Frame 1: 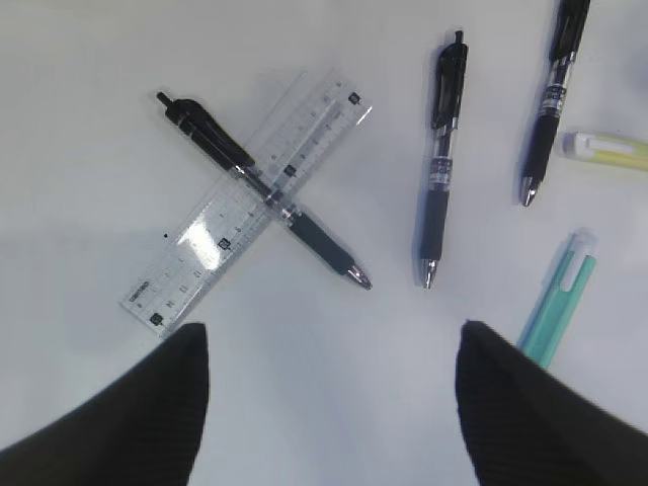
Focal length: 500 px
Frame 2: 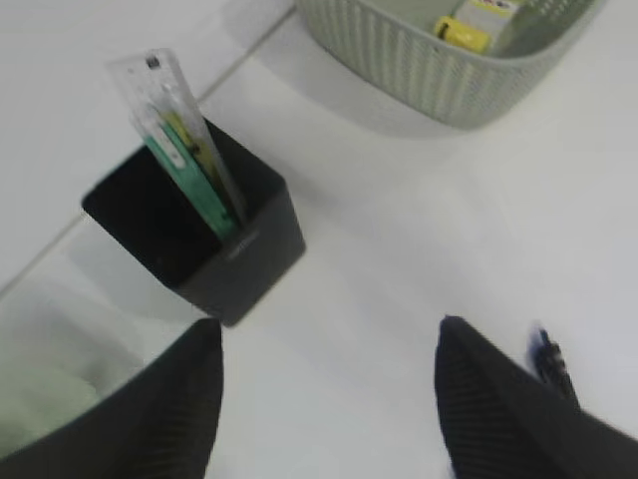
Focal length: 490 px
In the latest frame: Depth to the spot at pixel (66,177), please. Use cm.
36.9 cm.
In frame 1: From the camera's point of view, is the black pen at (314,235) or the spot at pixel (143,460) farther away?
The black pen at (314,235).
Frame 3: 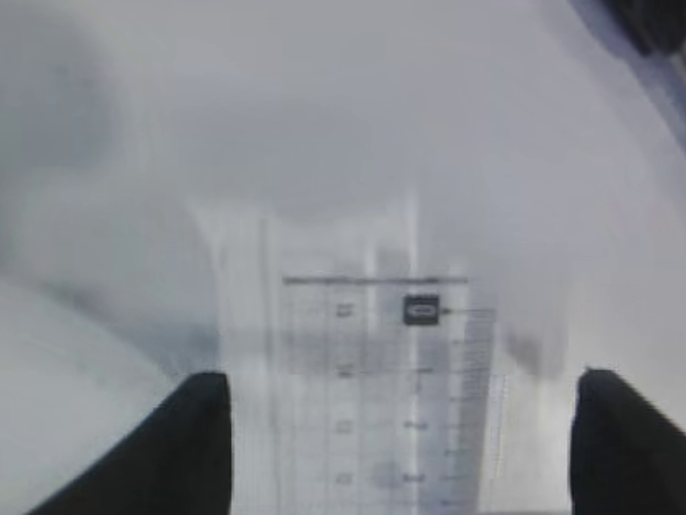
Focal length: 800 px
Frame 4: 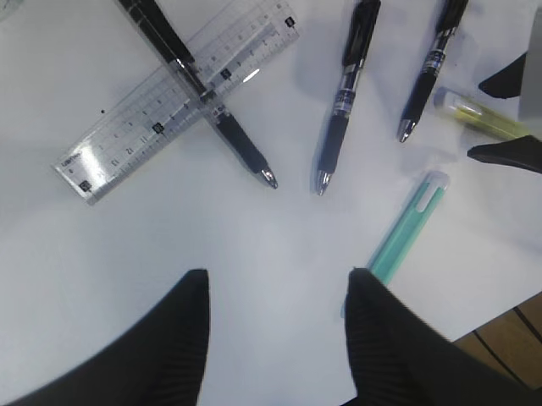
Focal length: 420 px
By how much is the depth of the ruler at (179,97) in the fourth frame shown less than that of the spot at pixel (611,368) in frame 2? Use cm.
4.8 cm.
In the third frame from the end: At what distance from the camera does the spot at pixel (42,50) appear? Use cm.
42.0 cm.
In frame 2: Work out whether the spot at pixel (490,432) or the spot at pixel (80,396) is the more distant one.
The spot at pixel (80,396).
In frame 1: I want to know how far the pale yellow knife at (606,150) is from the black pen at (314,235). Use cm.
18.0 cm.
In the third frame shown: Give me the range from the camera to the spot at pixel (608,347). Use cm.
13.2 cm.
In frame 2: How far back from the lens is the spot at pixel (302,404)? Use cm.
29.3 cm.
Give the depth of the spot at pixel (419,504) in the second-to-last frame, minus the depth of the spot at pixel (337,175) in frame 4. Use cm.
-14.2 cm.
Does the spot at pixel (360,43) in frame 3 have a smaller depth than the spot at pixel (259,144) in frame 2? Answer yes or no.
Yes.
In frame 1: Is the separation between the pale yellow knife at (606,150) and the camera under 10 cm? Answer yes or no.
No.
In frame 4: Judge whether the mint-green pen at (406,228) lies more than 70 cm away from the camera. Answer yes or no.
No.
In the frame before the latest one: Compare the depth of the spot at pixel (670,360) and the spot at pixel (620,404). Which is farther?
The spot at pixel (670,360).
